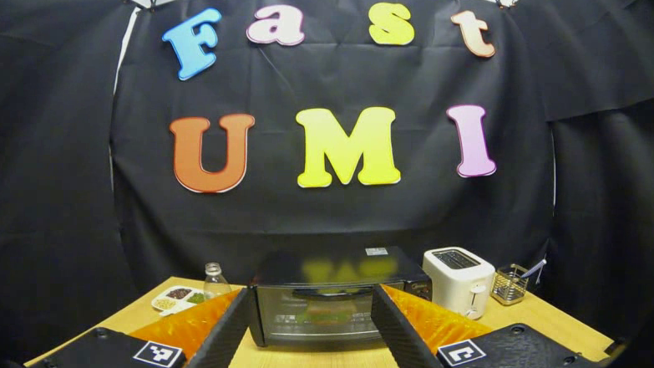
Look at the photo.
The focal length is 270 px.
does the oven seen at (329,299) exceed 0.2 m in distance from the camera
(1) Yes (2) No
(1) Yes

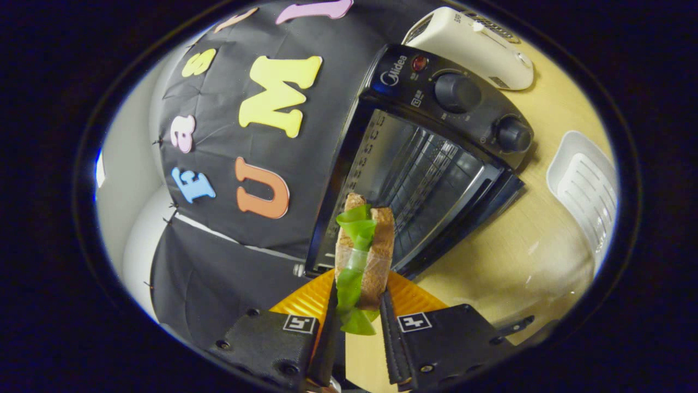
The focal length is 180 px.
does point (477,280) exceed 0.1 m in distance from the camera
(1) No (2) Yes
(2) Yes

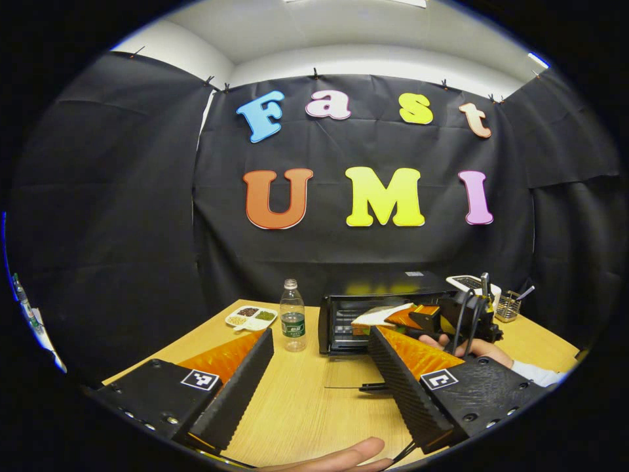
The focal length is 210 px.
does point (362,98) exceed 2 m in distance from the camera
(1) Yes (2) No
(2) No

